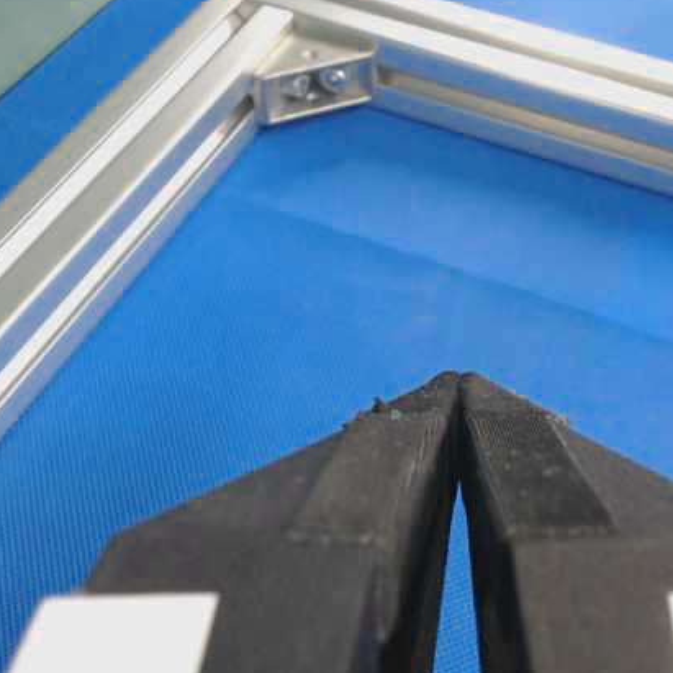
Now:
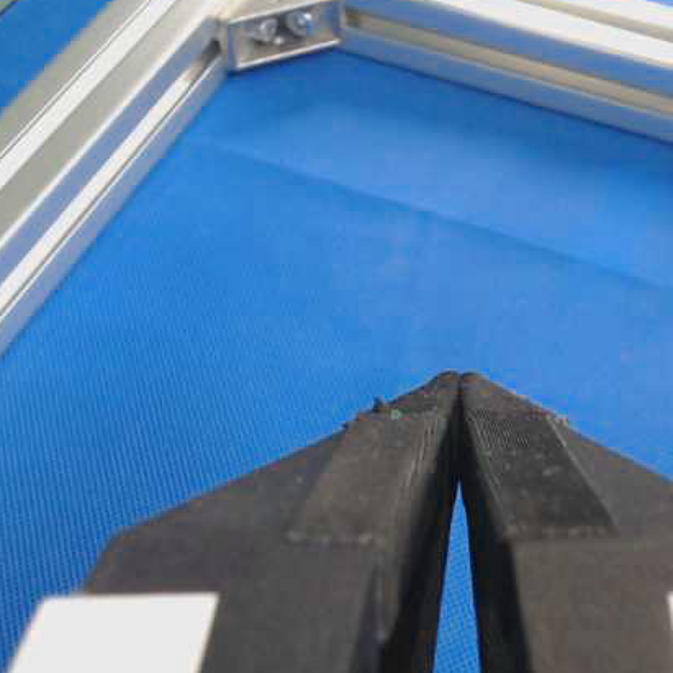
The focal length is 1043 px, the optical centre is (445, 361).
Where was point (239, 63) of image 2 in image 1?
[272, 117]
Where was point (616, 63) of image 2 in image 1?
[644, 125]
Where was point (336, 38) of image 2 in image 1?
[368, 95]
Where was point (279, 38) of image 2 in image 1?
[311, 94]
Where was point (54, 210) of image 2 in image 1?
[87, 260]
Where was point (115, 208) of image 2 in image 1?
[146, 259]
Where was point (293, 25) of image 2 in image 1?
[326, 82]
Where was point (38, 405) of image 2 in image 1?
[64, 453]
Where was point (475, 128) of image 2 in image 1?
[503, 186]
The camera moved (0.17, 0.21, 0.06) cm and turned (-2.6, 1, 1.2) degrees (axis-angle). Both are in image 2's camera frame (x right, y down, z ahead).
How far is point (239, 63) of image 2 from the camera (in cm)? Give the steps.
Same point in image 1: (272, 117)
Lens distortion: small
With the camera's turn undone = (272, 117) rotated by (2.6, -1, -1.2) degrees = (245, 70)
Parallax in y = 70 − 63 = 7 px, too small to triangulate
Depth by eye ≈ 32.6 cm
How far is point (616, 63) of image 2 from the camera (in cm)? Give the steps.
Same point in image 1: (644, 125)
Lens distortion: small
With the camera's turn undone = (644, 125) rotated by (2.6, -1, -1.2) degrees = (622, 72)
Parallax in y = 72 − 63 = 9 px, too small to triangulate
Depth by eye ≈ 30.9 cm
